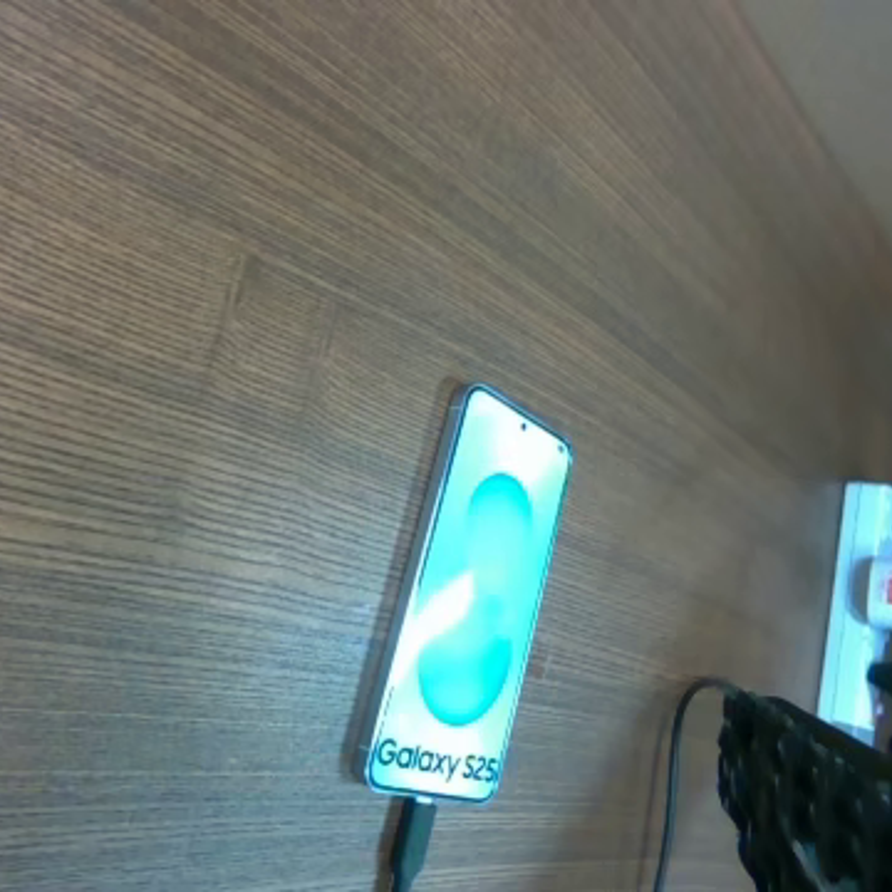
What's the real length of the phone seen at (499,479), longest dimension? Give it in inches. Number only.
6

